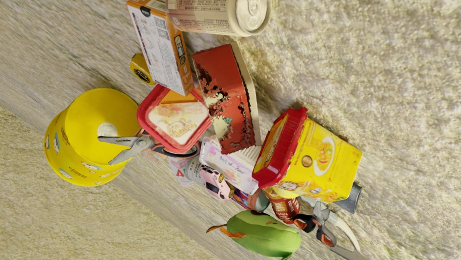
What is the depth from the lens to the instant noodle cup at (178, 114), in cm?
81.1
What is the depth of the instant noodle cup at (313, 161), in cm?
65.1
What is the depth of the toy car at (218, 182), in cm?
96.0
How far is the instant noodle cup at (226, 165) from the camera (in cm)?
89.3
